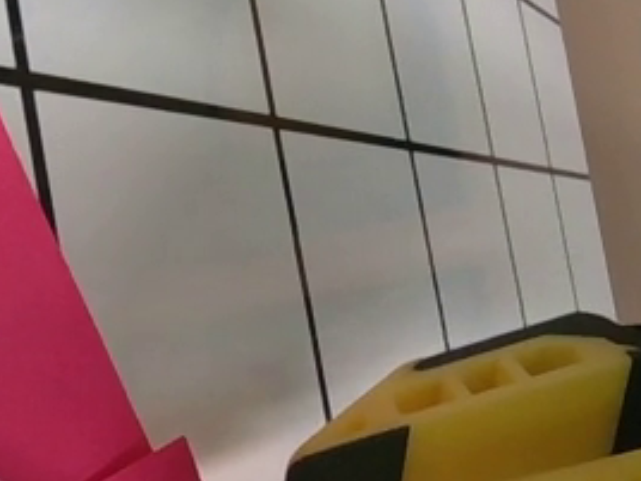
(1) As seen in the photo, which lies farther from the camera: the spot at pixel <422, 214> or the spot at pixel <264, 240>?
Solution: The spot at pixel <422, 214>.
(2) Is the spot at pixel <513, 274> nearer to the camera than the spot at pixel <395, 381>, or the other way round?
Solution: The spot at pixel <395, 381>.
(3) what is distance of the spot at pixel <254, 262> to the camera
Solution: ~25.2 cm.
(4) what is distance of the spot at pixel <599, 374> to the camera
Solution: ~16.5 cm.
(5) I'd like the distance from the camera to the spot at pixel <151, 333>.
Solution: ~20.8 cm.
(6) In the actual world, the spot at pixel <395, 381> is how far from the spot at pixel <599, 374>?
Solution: ~3.5 cm.
